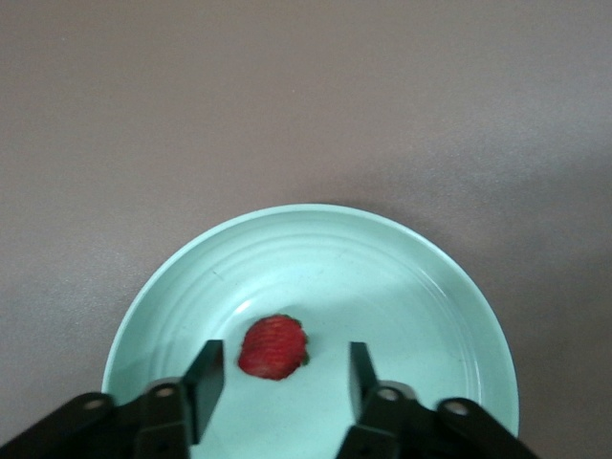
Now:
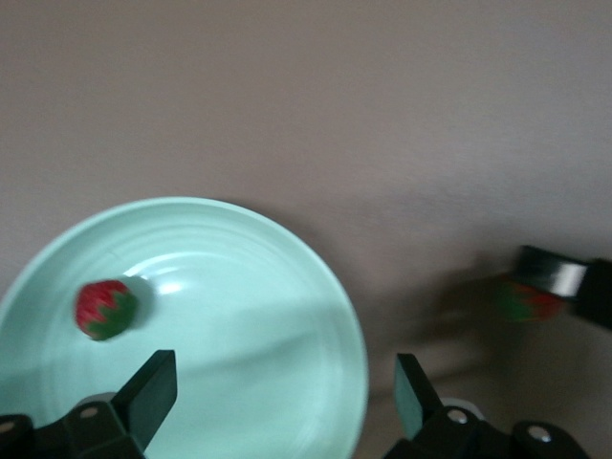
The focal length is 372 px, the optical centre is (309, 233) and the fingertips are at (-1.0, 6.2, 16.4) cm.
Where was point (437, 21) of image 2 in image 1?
out of view
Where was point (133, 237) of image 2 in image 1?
[236, 254]
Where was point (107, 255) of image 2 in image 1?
[211, 276]
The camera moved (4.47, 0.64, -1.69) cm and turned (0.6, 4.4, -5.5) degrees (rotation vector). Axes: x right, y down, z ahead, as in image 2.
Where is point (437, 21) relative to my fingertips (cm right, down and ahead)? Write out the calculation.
In image 1: out of view, so can't triangulate
Estimated depth: about 23.8 cm
Right of the camera: about 8.3 cm
Down from the camera: about -13.7 cm
From the fingertips = (right, down, depth) - fingertips = (8.3, -13.7, 23.8) - (-1.0, 6.2, 16.4) = (9.3, -19.9, 7.4) cm
Between the fingers? no
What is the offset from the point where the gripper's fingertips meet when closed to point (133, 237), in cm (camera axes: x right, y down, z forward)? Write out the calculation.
In image 1: (236, 254)
Lens distortion: small
Without the rotation = (236, 254) rotated by (-0.6, -4.4, 5.5) degrees = (204, 250)
Disparity in x = 204 - 133 = 71 px
Pixels from centre = 204 - 309 = -105 px
Depth = (focal length * move right - pixels from centre * move ahead) / disparity = (372 * 4.47 - (-105) * (-1.69)) / 71 = (1662.84 - 177.45) / 71 = 1485.39 / 71 = 20.9 cm
Right of the camera = (x - centre x) * depth / focal length = (133 - 309) * 20.9 / 372 = -9.9 cm
Down from the camera = (y - centre y) * depth / focal length = (237 - 233) * 20.9 / 372 = 0.2 cm
From the fingertips = (right, down, depth) - fingertips = (-9.9, 0.2, 20.9) - (-1.0, 6.2, 16.4) = (-8.9, -6.0, 4.5) cm
Between the fingers? no
